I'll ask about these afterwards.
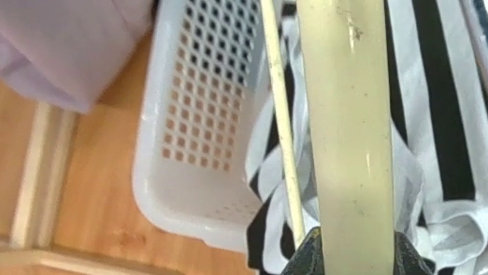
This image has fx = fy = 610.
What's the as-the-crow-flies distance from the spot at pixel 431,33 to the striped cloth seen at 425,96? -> 5.1 cm.
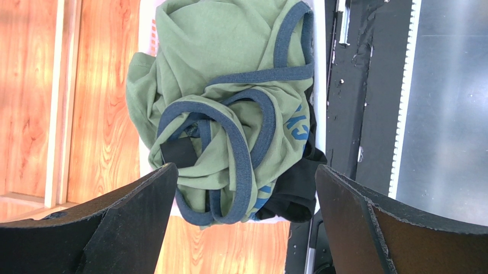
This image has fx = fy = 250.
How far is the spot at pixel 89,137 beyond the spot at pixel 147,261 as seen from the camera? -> 39.5 cm.
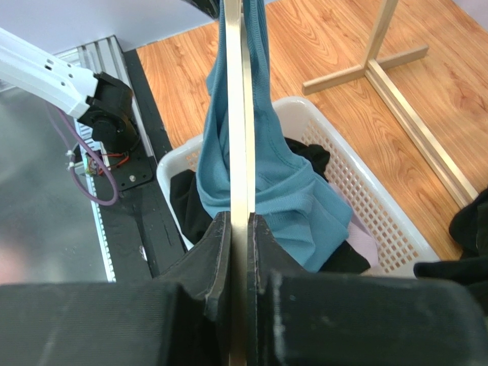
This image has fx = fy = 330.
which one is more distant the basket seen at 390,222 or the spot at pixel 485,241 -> The basket seen at 390,222.
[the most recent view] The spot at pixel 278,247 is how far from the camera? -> 9.9 cm.
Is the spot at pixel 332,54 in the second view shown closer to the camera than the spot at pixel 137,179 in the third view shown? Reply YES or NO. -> YES.
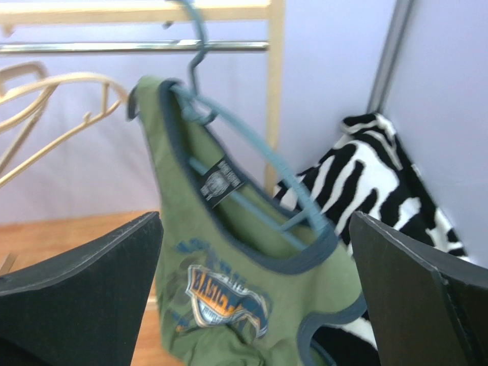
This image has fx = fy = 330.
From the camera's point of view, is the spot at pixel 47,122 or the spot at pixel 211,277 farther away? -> The spot at pixel 47,122.
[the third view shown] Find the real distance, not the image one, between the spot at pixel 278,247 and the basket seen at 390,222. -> 39.5 cm.
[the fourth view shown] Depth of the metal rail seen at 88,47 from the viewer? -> 57.5 cm.
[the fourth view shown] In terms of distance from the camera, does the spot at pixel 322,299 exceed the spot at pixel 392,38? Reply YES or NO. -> NO.
